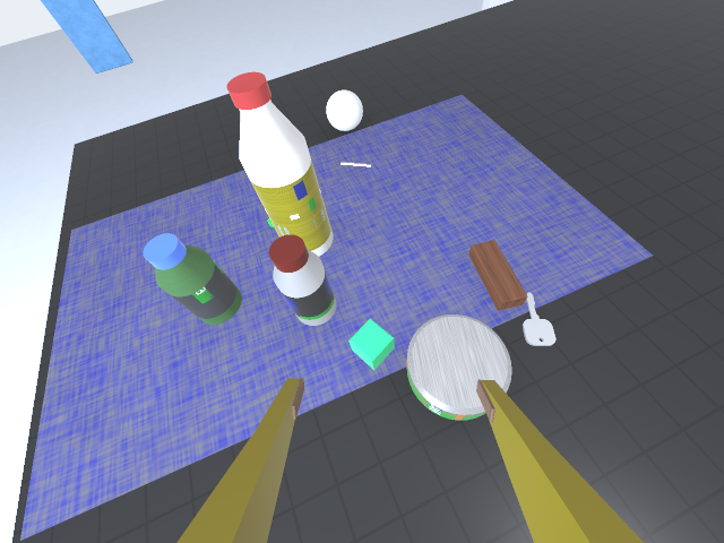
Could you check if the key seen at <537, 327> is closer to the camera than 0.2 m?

nope

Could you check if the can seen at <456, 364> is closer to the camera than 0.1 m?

nope

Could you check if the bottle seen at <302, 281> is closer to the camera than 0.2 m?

nope

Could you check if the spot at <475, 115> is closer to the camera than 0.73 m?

yep

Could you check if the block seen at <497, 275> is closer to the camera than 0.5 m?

yep

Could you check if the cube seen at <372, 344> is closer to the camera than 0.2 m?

nope

